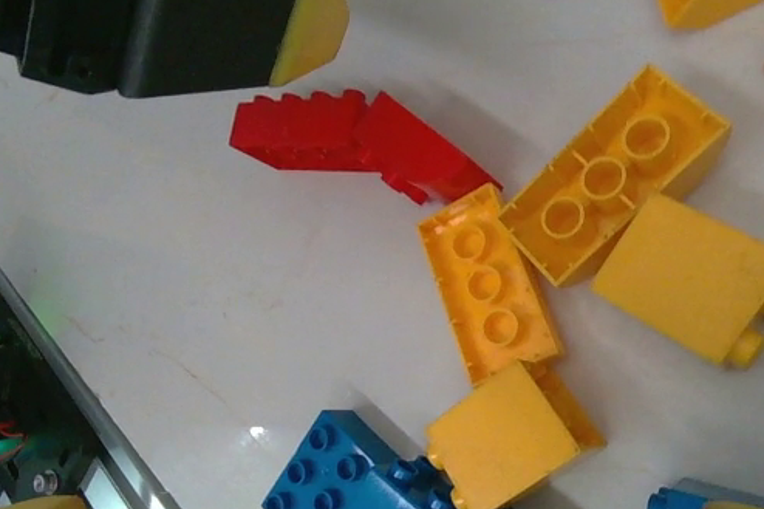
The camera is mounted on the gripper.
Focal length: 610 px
Input: Let's figure out how wide the yellow brick @ (684,273) is.
Output: 3.8cm
Input: I'd like the distance from the camera to the red lego @ (296,133).
Output: 23.7cm
Input: Where along the depth axis is the yellow brick @ (684,273), counting from the camera?
Output: 15.6cm
